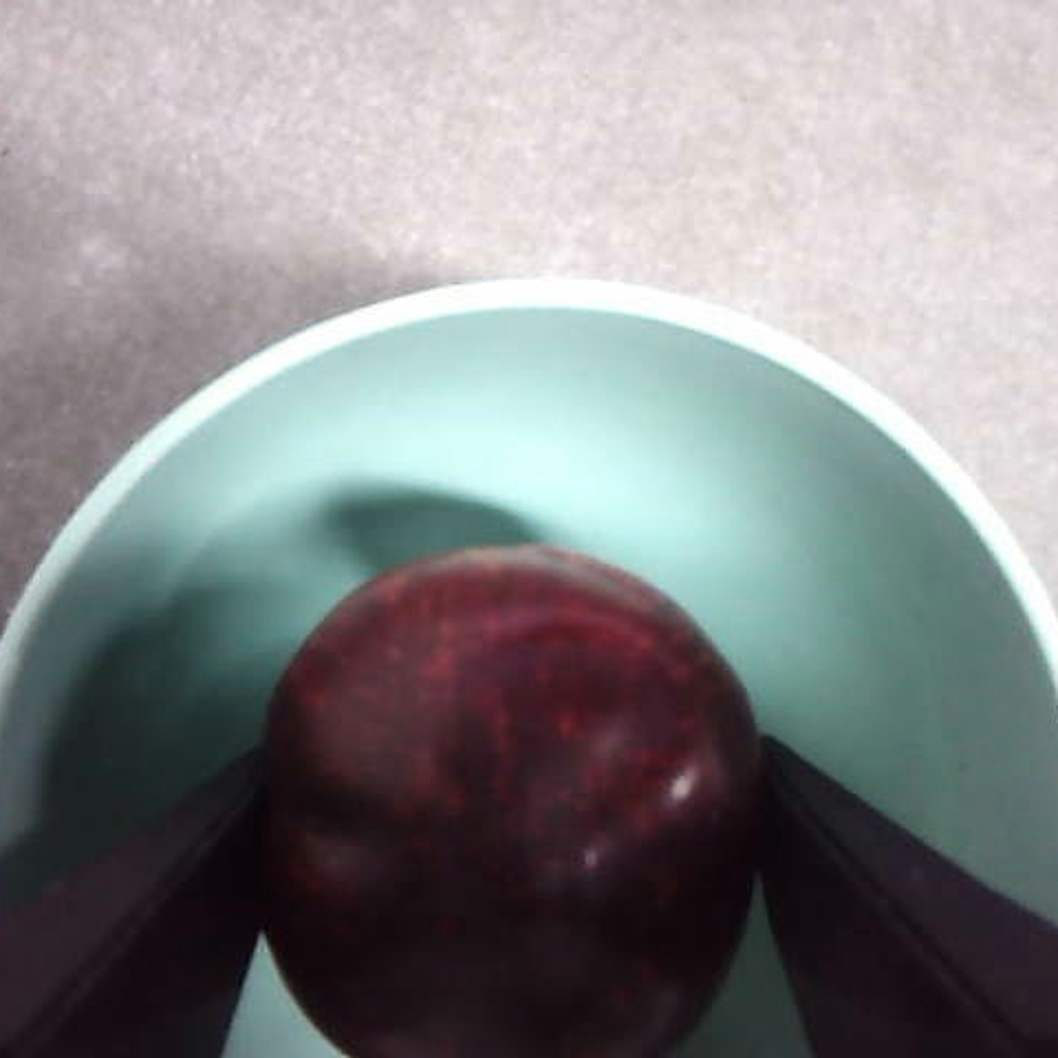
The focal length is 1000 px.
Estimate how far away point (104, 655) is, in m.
0.120
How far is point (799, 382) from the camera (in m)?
0.120
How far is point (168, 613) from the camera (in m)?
0.130
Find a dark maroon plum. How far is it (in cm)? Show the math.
Position in the image: (512, 750)
Opposite edges: (270, 802), (757, 802)
Size in pixels = 757 - 270 = 487 px
True size ≈ 5.1 cm
Depth = focal length * true size / size in pixels = 1000 * 5.1 / 487 = 10.5 cm
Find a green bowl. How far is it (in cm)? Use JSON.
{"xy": [649, 430], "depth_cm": 14.4}
